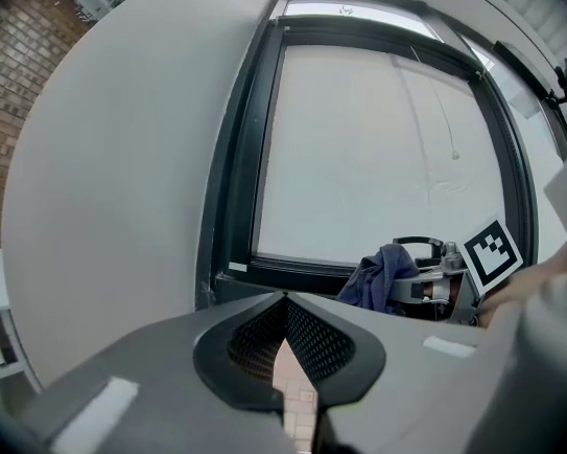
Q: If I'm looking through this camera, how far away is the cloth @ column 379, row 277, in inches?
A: 7
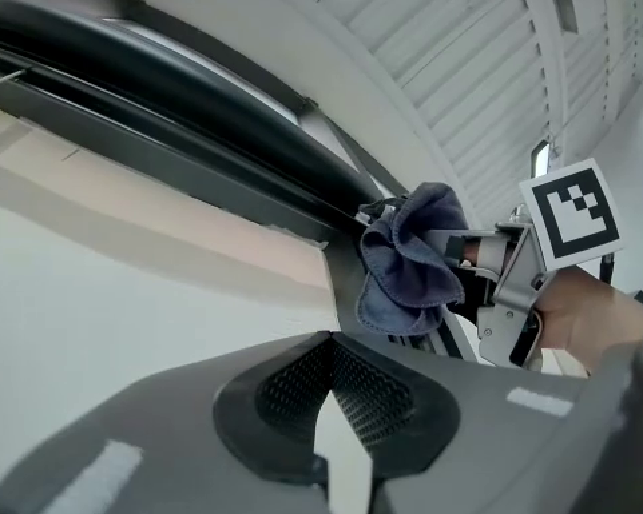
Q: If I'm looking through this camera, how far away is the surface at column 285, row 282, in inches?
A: 8
